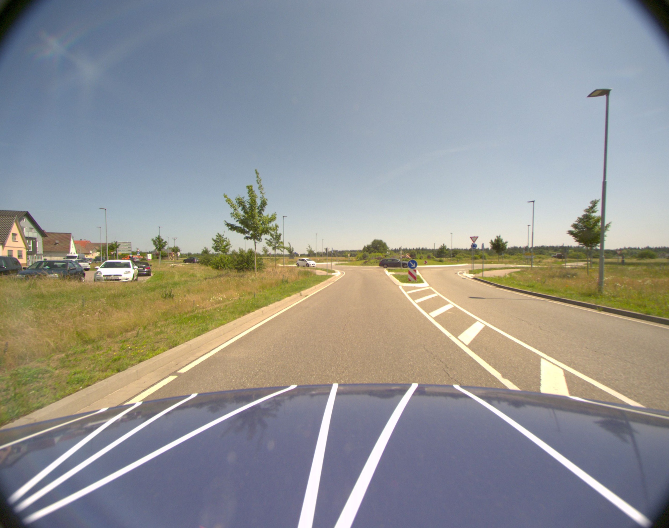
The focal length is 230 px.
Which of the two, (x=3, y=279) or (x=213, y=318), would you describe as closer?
(x=213, y=318)

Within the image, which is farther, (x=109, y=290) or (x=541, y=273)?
(x=541, y=273)

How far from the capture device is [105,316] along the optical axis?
5899 millimetres

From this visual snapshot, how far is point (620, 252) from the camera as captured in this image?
98.1 ft

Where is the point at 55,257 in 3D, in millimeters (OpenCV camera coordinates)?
(-67313, -2142, 56315)

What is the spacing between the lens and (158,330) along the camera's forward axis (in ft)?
18.3

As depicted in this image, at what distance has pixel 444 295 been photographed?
1131 centimetres

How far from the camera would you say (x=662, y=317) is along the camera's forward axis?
6857 millimetres

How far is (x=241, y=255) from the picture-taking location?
21.4 meters

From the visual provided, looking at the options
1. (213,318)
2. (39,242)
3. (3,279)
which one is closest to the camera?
(213,318)

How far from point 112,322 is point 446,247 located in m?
73.2

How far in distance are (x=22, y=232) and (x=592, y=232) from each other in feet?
239

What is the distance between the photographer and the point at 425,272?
26571mm

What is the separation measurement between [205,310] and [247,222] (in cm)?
846

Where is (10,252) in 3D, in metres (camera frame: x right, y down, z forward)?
(-49.64, -2.15, 35.81)

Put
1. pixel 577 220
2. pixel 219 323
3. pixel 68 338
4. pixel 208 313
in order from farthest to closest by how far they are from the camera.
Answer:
pixel 577 220
pixel 208 313
pixel 219 323
pixel 68 338

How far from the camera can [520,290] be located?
1287cm

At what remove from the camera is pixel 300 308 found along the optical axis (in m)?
8.61

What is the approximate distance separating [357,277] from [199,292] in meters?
13.9

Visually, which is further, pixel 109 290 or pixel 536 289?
pixel 536 289

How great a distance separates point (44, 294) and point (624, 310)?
20.4 m

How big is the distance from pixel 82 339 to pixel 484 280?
20691 mm

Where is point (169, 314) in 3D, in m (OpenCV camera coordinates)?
(-4.55, 1.31, 6.41)
